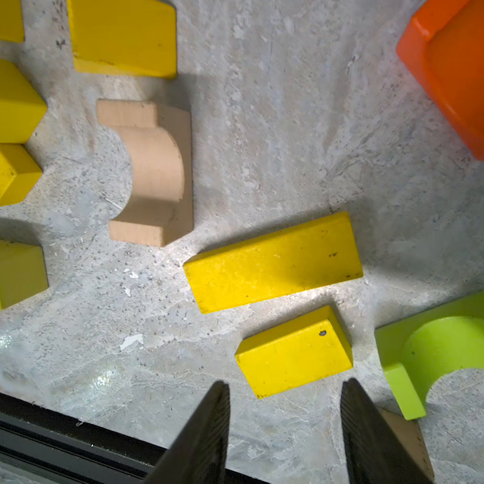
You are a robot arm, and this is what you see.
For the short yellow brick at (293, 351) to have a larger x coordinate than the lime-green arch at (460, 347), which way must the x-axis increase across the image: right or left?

left

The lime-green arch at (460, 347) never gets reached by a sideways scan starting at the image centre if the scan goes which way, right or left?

left

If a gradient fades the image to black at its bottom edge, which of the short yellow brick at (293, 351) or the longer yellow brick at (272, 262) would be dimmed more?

the short yellow brick

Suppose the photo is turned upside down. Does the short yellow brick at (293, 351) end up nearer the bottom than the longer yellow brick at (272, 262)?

no

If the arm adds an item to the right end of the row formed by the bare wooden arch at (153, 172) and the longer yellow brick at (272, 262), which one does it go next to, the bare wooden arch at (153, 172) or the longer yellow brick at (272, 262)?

the longer yellow brick

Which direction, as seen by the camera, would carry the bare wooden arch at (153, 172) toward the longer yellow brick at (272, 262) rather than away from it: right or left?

right

